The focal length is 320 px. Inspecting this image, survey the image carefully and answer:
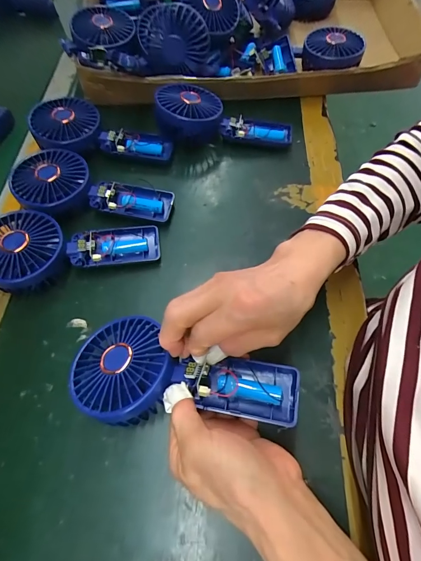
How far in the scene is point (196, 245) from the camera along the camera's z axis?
36.9cm

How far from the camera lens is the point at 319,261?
9.86 inches

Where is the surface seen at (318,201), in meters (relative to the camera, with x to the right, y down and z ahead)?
(0.132, -0.096, 0.391)

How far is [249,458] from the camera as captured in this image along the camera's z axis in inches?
7.45

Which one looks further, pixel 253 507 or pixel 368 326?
pixel 368 326

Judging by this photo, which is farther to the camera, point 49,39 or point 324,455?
point 49,39

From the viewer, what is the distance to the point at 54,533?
25.1 centimetres

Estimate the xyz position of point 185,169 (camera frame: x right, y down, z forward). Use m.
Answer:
(-0.035, -0.153, 0.444)

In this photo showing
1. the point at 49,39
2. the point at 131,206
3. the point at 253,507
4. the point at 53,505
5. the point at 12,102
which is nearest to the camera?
the point at 253,507

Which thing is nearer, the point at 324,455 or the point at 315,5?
the point at 324,455

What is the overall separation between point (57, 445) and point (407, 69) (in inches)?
24.40

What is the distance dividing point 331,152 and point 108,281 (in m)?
0.336

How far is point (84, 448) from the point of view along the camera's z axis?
10.86 inches

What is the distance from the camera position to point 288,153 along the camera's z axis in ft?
1.396

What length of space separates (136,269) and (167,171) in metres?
0.154

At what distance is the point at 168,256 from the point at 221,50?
0.353 metres

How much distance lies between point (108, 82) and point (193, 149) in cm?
15.9

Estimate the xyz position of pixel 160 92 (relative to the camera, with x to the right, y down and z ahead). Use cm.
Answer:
(-6.5, -24.6, 42.0)

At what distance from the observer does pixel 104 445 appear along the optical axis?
0.910 ft

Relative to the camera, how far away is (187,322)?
0.222 metres

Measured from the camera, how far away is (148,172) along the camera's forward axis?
433mm

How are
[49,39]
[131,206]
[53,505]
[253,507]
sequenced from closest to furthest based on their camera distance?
[253,507] < [53,505] < [131,206] < [49,39]

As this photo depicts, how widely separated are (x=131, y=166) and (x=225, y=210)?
0.148 metres
